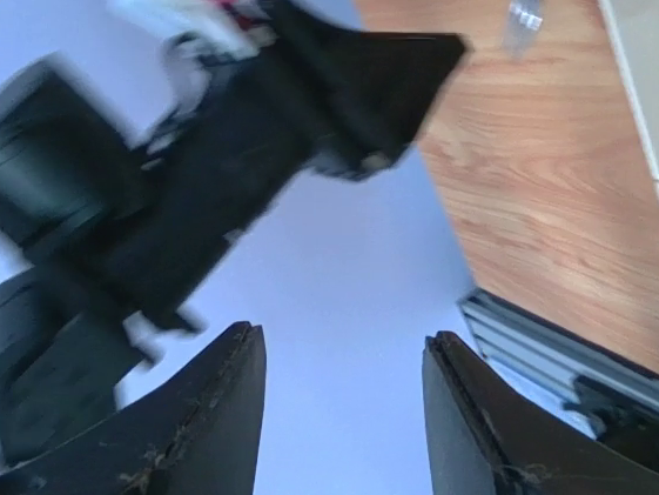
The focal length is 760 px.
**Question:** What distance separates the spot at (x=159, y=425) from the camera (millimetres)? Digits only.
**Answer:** 92

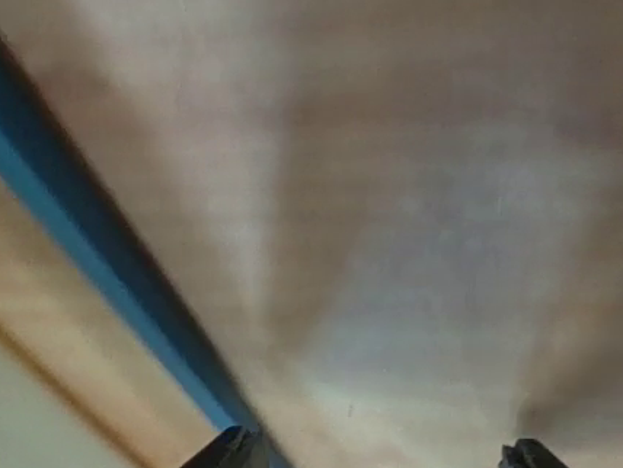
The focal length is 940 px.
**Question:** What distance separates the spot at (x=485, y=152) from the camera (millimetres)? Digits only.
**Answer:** 99

